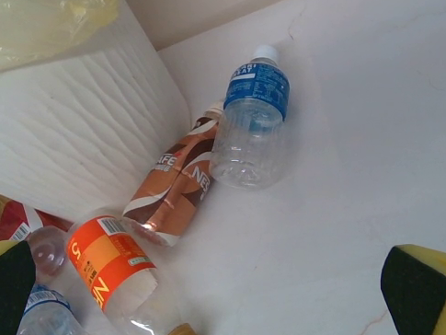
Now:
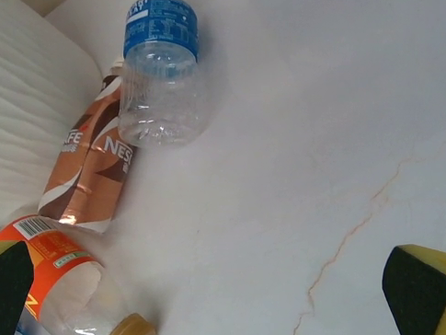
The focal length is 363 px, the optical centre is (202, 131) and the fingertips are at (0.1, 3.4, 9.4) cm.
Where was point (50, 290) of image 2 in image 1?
[122, 282]
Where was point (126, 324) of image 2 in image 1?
[178, 332]
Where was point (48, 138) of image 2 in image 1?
[145, 155]
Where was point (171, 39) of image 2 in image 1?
[270, 100]
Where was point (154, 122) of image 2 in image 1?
[242, 164]
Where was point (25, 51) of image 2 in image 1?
[150, 82]
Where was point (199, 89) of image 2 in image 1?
[281, 146]
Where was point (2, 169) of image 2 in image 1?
[106, 171]
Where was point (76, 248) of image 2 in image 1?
[144, 254]
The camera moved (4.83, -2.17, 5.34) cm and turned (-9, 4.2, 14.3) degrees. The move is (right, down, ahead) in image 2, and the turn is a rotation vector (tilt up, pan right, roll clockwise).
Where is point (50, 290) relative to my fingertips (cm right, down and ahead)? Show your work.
Same point in image 1: (122, 282)
Lens distortion: small
With the camera's turn undone = (122, 282) rotated by (9, -4.2, -14.3) degrees = (131, 238)
Disparity in x = 131 - 50 = 81 px
Pixels from centre = 131 - 202 = -71 px
Depth = (focal length × move right - pixels from centre × move ahead) / disparity = (363 × 4.83 - (-71) × 5.34) / 81 = (1753.29 - (-379.14)) / 81 = 2132.43 / 81 = 26.3 cm
Right of the camera ≈ -11.2 cm
Down from the camera ≈ 11.6 cm
Offset = (right, down, depth) - fingertips = (-11.2, 11.6, 26.3) - (0.1, 3.4, 9.4) = (-11.3, 8.2, 16.9) cm
Between the fingers? no
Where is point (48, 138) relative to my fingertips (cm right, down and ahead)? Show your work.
Same point in image 1: (145, 155)
Lens distortion: small
With the camera's turn undone = (145, 155) rotated by (9, -4.2, -14.3) degrees = (118, 115)
Disparity in x = 118 - 48 = 70 px
Pixels from centre = 118 - 202 = -84 px
Depth = (focal length × move right - pixels from centre × move ahead) / disparity = (363 × 4.83 - (-84) × 5.34) / 70 = (1753.29 - (-448.56)) / 70 = 2201.85 / 70 = 31.5 cm
Right of the camera = (x - centre x) × depth / focal length = (48 - 202) × 31.5 / 363 = -13.4 cm
Down from the camera = (y - centre y) × depth / focal length = (138 - 131) × 31.5 / 363 = 0.6 cm
Offset = (right, down, depth) - fingertips = (-13.4, 0.6, 31.5) - (0.1, 3.4, 9.4) = (-13.5, -2.8, 22.1) cm
Between the fingers? no
